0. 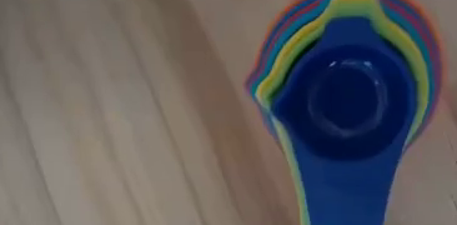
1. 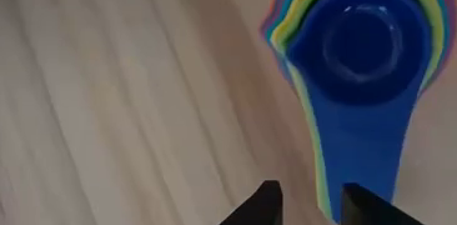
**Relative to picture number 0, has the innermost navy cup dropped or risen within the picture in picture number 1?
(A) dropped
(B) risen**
B

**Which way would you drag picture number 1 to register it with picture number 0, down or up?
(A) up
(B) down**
B

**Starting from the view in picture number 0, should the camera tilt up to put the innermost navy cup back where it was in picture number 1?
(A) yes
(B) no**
B

